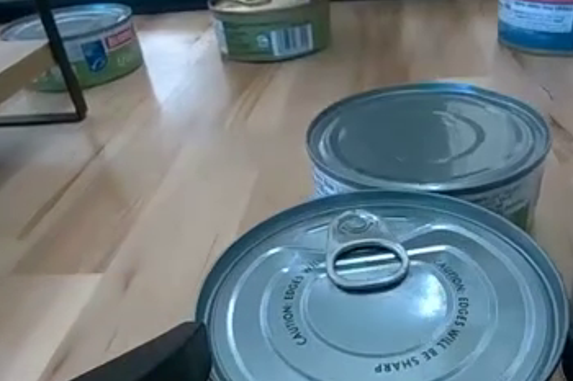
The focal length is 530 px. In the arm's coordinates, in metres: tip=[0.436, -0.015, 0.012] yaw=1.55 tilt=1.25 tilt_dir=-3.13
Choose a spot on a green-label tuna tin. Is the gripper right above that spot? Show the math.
Green-label tuna tin: pixel (382, 301)
Going straight down, the gripper lands at: (393, 350)
Offset right in the picture ≈ -0.002 m
Offset up in the picture ≈ 0.010 m
Picture right, in the arm's axes = (cos(yaw), sin(yaw)) = (cos(1.55), sin(1.55)) = (0.021, 1.000)
Picture up, in the arm's axes = (-sin(yaw), cos(yaw)) = (-1.000, 0.021)
Move = offset right × picture right + offset up × picture up = -0.002 × (0.021, 1.000) + 0.010 × (-1.000, 0.021) = (-0.010, -0.002) m
Goal = tip + move = (0.436, -0.015) + (-0.010, -0.002) = (0.426, -0.017) m
Distance to move = √((-0.010)² + (-0.002)²) = 0.010 m
Lined up (within 0.02 m)? 0.010 < 0.02, so yes
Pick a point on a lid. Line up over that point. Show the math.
Lid: pixel (436, 136)
Going straight down, the gripper lands at: (393, 350)
Offset right in the picture ≈ 0.020 m
Offset up in the picture ≈ 0.087 m
Picture right, in the arm's axes = (cos(yaw), sin(yaw)) = (cos(1.55), sin(1.55)) = (0.021, 1.000)
Picture up, in the arm's axes = (-sin(yaw), cos(yaw)) = (-1.000, 0.021)
Move = offset right × picture right + offset up × picture up = 0.020 × (0.021, 1.000) + 0.087 × (-1.000, 0.021) = (-0.087, 0.022) m
Goal = tip + move = (0.436, -0.015) + (-0.087, 0.022) = (0.349, 0.007) m
Distance to move = √((-0.087)² + 0.022²) = 0.090 m
Lined up already (within 0.02 m)? 0.090 ≥ 0.02, so no
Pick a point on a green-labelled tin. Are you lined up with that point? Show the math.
Green-labelled tin: pixel (269, 15)
Going straight down, the gripper lands at: (393, 350)
Offset right in the picture ≈ -0.060 m
Offset up in the picture ≈ 0.282 m
Picture right, in the arm's axes = (cos(yaw), sin(yaw)) = (cos(1.55), sin(1.55)) = (0.021, 1.000)
Picture up, in the arm's axes = (-sin(yaw), cos(yaw)) = (-1.000, 0.021)
Move = offset right × picture right + offset up × picture up = -0.060 × (0.021, 1.000) + 0.282 × (-1.000, 0.021) = (-0.283, -0.054) m
Goal = tip + move = (0.436, -0.015) + (-0.283, -0.054) = (0.153, -0.069) m
Distance to move = √((-0.283)² + (-0.054)²) = 0.288 m
Lined up (within 0.02 m)? 0.288 ≥ 0.02, so no
